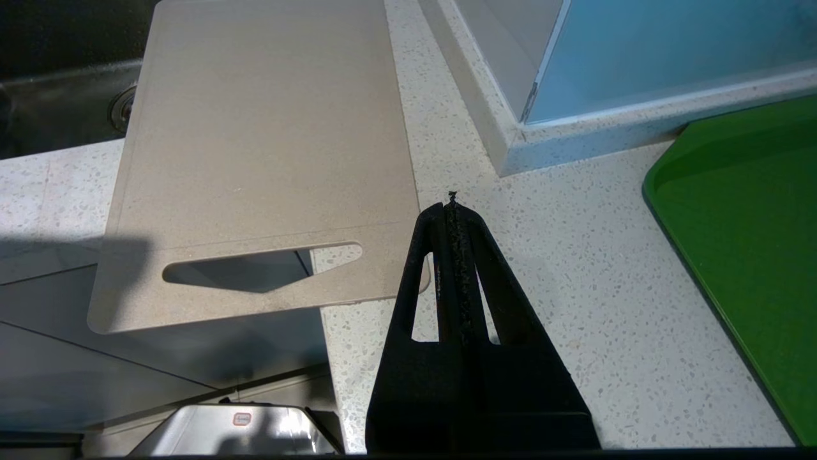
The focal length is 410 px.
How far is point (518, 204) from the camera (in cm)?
34.7
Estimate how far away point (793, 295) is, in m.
0.32
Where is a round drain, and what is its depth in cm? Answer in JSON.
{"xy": [120, 109], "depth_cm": 66.7}
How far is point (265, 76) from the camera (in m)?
0.40
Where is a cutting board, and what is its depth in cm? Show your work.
Location: (265, 168)
Endpoints: (120, 166), (411, 166)
Apparent size = 411 - 120 = 291 px
Real size: about 25.2 cm
Depth = focal length * real size / apparent size = 410 * 25.2 / 291 = 35.5 cm
